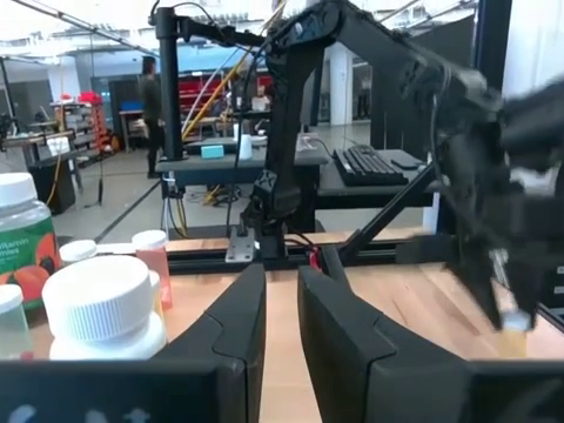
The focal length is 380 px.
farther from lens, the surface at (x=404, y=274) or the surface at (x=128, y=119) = The surface at (x=128, y=119).
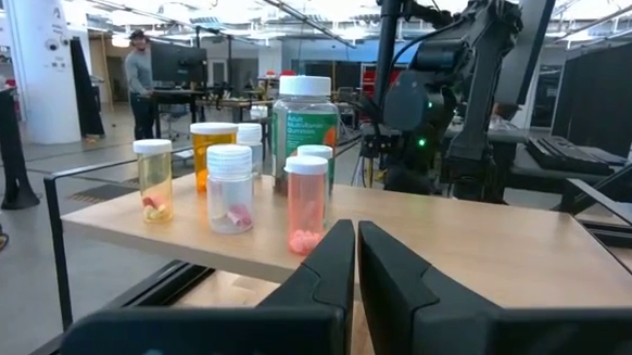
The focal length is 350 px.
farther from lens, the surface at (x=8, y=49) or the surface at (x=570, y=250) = The surface at (x=8, y=49).
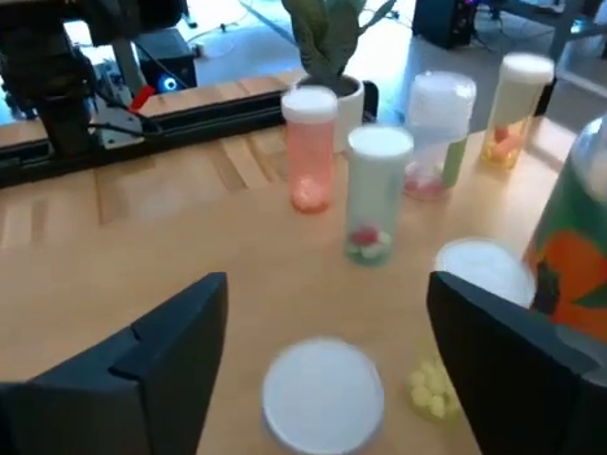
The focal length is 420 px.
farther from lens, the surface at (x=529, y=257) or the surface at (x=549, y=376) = The surface at (x=529, y=257).
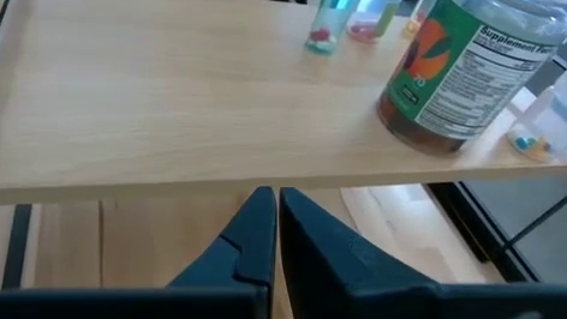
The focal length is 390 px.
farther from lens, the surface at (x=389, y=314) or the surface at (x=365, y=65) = The surface at (x=365, y=65).
